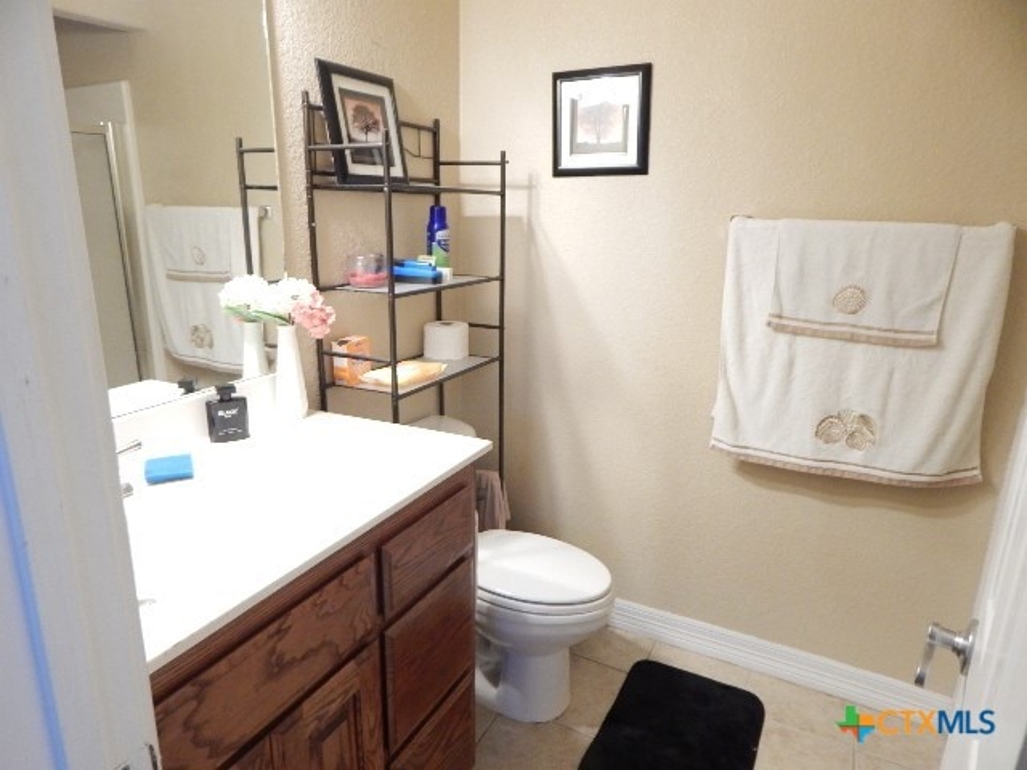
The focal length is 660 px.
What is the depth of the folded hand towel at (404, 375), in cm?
182.8
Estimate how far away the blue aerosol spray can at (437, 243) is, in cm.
193.6
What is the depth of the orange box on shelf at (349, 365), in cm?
178.5
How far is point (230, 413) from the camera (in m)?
1.515
